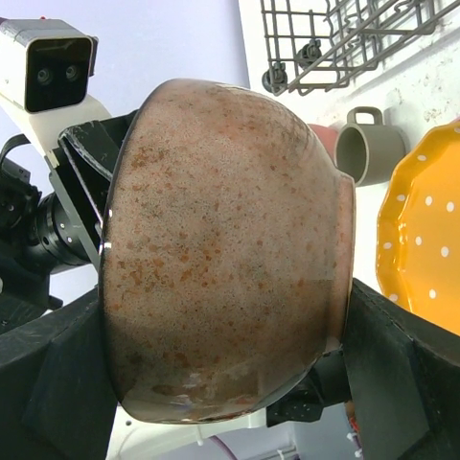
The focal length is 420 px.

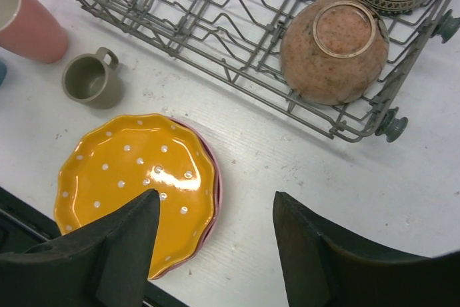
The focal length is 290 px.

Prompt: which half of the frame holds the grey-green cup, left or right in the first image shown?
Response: right

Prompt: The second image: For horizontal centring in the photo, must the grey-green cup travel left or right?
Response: right

